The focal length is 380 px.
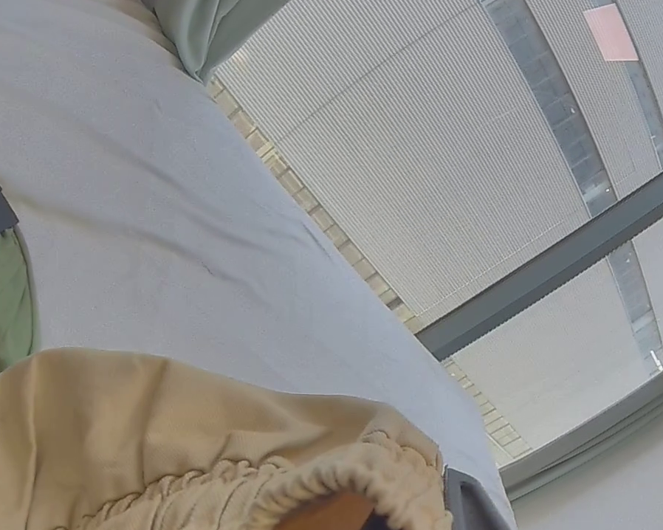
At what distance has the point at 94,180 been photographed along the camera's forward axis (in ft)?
1.68

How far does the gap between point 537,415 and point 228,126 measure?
180.4 cm

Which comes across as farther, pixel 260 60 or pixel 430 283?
pixel 430 283

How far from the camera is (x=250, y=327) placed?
0.64 m

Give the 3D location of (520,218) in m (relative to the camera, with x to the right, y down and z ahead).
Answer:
(0.714, -0.184, 1.341)

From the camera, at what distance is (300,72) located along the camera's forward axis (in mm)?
1141

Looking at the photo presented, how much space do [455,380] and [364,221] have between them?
0.78 metres

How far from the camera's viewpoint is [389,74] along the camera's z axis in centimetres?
113.1

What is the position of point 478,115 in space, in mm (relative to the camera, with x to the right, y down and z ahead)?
(477, -513, 1175)

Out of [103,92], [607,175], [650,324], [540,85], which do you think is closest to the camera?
[103,92]

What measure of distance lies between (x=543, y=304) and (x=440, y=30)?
1091 mm

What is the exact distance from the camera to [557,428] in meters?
1.66

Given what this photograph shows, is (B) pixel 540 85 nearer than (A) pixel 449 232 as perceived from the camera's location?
Yes

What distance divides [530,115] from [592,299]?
0.81m

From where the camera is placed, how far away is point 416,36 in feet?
3.52

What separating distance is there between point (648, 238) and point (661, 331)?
574mm

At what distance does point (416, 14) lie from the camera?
1.04m

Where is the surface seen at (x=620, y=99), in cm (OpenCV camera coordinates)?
(104.0, -64.6, 109.3)

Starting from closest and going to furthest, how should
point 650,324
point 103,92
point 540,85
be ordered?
point 103,92
point 540,85
point 650,324

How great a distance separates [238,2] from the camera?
93.9 cm

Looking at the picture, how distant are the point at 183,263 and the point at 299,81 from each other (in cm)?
80.4

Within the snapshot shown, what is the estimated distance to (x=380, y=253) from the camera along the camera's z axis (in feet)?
4.68

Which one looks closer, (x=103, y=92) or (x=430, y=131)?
(x=103, y=92)
